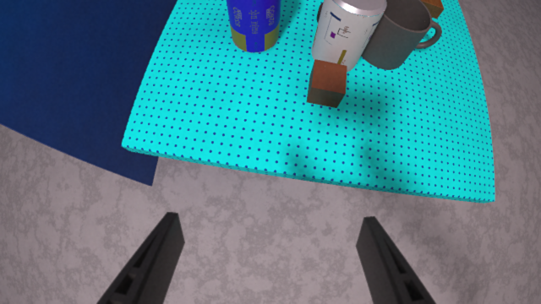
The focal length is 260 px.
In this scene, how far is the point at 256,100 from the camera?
325mm

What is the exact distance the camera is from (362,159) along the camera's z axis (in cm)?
30.9

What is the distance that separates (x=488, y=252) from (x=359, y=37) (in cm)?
128.0

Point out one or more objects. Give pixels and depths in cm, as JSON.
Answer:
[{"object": "block", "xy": [326, 84], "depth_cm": 29.0}, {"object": "can", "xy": [346, 29], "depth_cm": 25.1}, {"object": "mug", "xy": [397, 38], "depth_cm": 27.7}]

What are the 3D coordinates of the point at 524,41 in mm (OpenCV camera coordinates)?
(2029, -881, 1275)

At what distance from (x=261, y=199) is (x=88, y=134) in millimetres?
620

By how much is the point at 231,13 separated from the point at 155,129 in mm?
171

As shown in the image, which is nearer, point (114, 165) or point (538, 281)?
point (114, 165)

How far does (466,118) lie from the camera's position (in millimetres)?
330

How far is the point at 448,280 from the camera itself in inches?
33.97

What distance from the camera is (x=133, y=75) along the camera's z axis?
69.3cm

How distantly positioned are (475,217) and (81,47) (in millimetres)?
1536

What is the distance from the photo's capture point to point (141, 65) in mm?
723

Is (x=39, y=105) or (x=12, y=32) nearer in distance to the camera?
(x=12, y=32)

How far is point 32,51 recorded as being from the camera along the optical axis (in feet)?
1.011

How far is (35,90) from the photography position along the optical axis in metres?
0.341

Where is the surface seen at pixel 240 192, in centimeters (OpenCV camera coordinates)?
(-10.9, 14.9, 95.1)

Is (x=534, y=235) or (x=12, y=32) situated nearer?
(x=12, y=32)
